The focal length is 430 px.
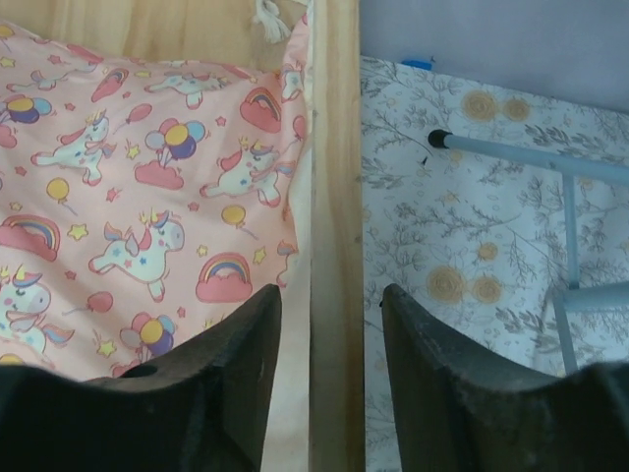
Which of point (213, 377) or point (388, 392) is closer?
point (213, 377)

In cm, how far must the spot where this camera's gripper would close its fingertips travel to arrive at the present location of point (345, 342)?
2.1

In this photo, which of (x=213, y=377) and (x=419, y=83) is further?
(x=419, y=83)

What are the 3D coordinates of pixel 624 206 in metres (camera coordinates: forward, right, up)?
(0.424, 0.322, 0.031)

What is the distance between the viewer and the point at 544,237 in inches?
16.66

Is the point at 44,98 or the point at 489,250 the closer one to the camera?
the point at 44,98

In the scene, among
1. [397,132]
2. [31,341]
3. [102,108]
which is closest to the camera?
[31,341]

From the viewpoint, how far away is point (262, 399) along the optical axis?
116mm

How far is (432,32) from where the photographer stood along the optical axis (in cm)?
43.0

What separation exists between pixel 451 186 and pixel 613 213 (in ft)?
0.553

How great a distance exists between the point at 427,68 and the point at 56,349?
440 mm

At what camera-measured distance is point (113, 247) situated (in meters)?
0.265

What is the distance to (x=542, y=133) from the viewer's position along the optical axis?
449 mm

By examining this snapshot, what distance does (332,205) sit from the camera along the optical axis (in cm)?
14.4

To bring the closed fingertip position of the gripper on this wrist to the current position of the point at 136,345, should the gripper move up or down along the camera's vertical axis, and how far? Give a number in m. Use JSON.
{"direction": "down", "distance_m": 0.046}

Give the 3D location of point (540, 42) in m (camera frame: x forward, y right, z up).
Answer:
(0.403, 0.220, 0.188)

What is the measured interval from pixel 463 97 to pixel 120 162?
1.190ft

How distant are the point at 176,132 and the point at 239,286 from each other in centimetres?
10.4

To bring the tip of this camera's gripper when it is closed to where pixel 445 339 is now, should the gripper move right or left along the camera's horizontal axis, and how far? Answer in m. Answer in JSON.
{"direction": "right", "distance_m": 0.023}

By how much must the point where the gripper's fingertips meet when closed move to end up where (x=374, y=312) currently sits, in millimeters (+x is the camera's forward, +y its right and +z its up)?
(271, 54, -56)

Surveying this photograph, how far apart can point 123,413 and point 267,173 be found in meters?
0.230

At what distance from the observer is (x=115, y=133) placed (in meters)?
0.283

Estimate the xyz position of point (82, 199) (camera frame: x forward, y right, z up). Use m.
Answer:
(0.280, -0.150, 0.024)

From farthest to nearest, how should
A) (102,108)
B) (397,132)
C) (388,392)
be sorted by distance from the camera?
(397,132), (388,392), (102,108)

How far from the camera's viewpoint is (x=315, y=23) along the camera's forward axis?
15.8 cm

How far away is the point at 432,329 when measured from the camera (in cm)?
9.7

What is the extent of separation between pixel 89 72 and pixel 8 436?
36.0 cm
